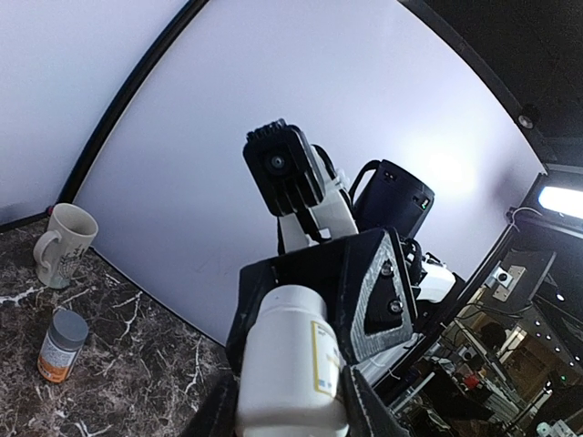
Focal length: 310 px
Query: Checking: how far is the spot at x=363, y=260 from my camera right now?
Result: 14.9 centimeters
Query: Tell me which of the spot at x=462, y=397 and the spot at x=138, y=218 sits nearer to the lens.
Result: the spot at x=138, y=218
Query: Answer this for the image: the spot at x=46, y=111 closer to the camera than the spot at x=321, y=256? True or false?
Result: false
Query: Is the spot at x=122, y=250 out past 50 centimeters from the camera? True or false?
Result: true
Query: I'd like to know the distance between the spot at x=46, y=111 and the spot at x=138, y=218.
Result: 34.7 centimeters
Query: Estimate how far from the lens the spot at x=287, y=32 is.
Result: 63.2 centimeters
